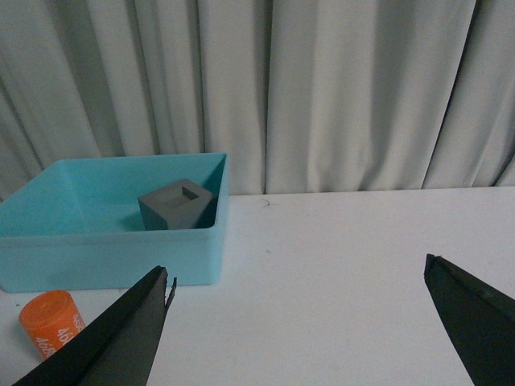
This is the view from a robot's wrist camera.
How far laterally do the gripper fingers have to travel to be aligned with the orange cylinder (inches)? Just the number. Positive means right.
-8.2
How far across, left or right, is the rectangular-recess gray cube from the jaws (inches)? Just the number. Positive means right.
-5.3
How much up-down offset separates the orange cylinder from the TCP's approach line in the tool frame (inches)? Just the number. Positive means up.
-7.3
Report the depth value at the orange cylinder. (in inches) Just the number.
12.0
